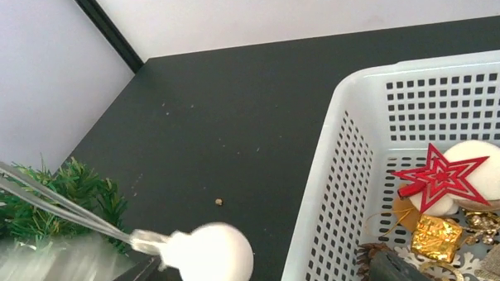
Sideways direction to move the gripper toward the pine cone seen at (362, 257)?
A. left
B. right
Answer: B
Should the red star seen at (442, 177) be moved right or left so that it lands in the horizontal middle of the photo?
A. left
B. right
Answer: A
In this photo, which way must the pine cone seen at (362, 257) travel vertically to reach the red star seen at (442, 177): up or down?
A. down
B. up
Answer: B
